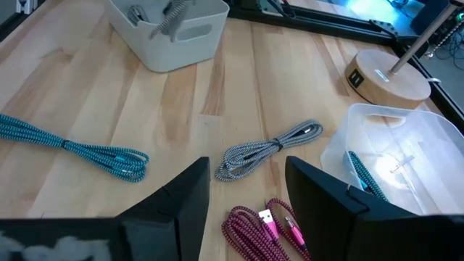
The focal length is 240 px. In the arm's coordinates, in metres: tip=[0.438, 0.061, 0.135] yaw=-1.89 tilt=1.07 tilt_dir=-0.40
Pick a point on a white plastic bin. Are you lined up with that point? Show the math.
White plastic bin: at (164, 55)
Where the gripper would land, going straight down: (220, 251)
Offset right in the picture ≈ -0.090 m
Offset up in the picture ≈ 0.239 m
Picture right, in the arm's axes = (cos(yaw), sin(yaw)) = (cos(-1.89), sin(-1.89)) = (-0.314, -0.949)
Picture up, in the arm's axes = (-sin(yaw), cos(yaw)) = (0.949, -0.314)
Move = offset right * picture right + offset up * picture up = -0.090 * (-0.314, -0.949) + 0.239 * (0.949, -0.314) = (0.255, 0.010) m
New position = tip + move = (0.438, 0.061) + (0.255, 0.010) = (0.693, 0.071) m
Length of the move = sqrt(0.255^2 + 0.010^2) = 0.255 m
Lined up (within 0.02 m)? 0.255 >= 0.02, so no
